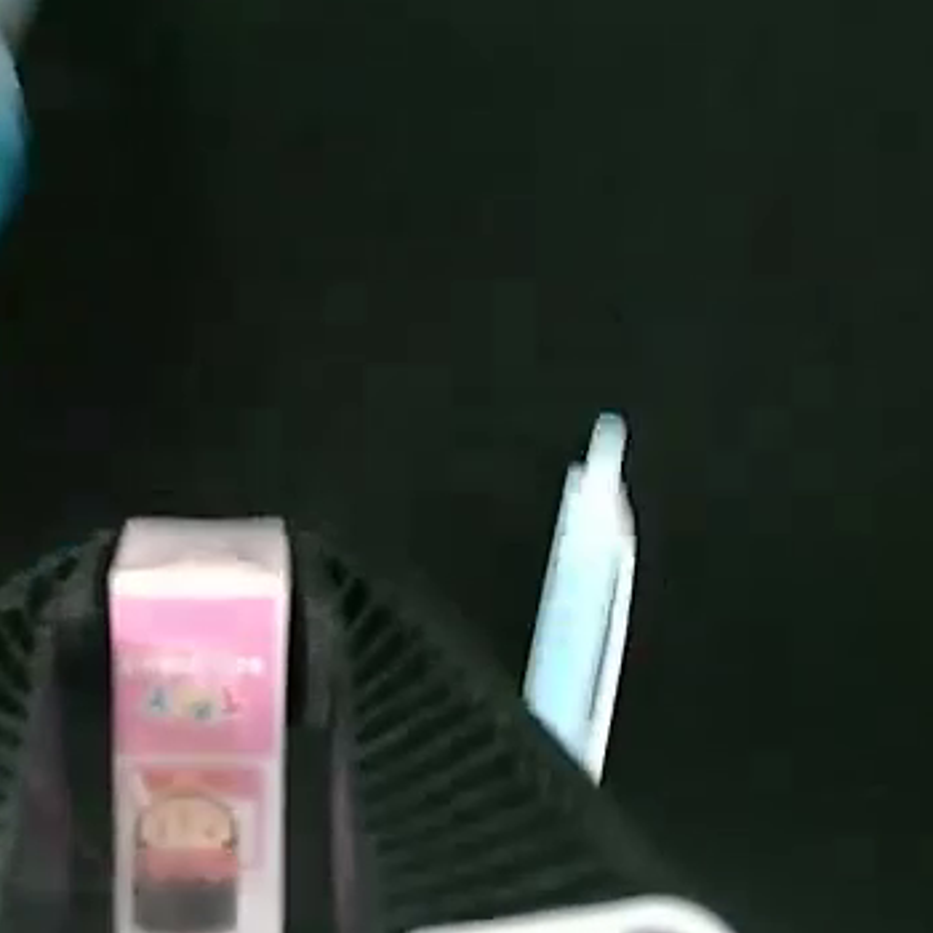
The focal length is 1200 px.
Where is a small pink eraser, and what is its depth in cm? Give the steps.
Position in the image: (201, 593)
Opposite edges: (115, 783), (283, 783)
Apparent span = 283 - 115 = 168 px
True span ~ 1.7 cm
Distance from the camera = focal length * true span / apparent span = 1200 * 1.7 / 168 = 12.1 cm
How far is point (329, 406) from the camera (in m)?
0.207
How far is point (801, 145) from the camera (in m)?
0.218
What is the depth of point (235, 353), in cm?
20.9
